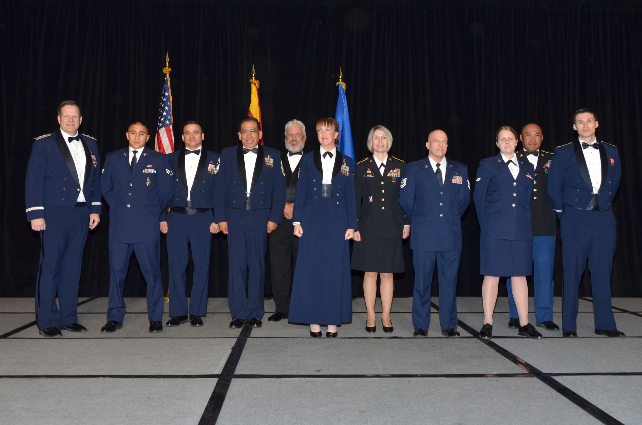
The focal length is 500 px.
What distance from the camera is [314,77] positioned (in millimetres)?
5891

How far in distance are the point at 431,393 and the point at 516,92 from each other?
4720 mm

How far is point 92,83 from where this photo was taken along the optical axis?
5816 mm

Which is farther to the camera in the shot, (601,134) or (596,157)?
(601,134)

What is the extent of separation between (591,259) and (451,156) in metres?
2.50

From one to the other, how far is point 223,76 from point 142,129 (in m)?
2.13

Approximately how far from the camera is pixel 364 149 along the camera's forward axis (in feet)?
19.3

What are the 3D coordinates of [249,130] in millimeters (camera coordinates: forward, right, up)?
(4012, -576, 666)

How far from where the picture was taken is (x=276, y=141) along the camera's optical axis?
230 inches

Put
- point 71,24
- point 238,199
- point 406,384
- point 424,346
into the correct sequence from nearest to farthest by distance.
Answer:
point 406,384 < point 424,346 < point 238,199 < point 71,24

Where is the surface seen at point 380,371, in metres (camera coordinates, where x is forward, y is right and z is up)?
(2.76, 0.33, -0.89)

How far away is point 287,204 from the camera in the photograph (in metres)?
4.52

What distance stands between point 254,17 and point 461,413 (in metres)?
5.16

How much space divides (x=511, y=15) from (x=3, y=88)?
616cm

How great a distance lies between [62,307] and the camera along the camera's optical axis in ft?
12.6

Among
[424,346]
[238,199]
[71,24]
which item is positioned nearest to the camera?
[424,346]

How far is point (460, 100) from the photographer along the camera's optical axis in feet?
19.7

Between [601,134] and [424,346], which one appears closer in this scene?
[424,346]

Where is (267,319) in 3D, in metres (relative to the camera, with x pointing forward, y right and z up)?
(4.32, -0.47, -0.94)

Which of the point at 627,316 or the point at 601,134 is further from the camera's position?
the point at 601,134

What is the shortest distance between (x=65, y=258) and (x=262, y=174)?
166 centimetres

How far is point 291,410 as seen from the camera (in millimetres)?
2182

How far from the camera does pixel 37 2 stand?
19.3 feet
